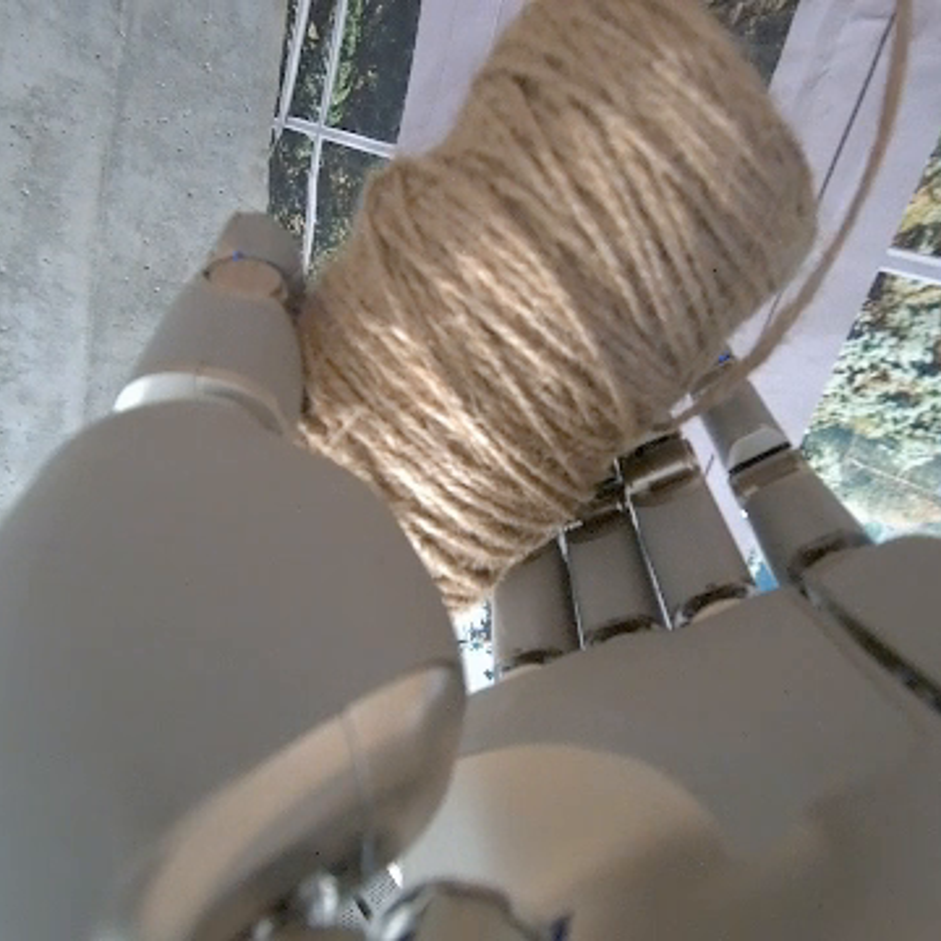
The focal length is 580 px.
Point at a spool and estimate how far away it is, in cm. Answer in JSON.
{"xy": [558, 262], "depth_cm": 8.6}
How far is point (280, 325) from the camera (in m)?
0.092
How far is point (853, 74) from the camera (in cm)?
33.1
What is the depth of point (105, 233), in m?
0.734
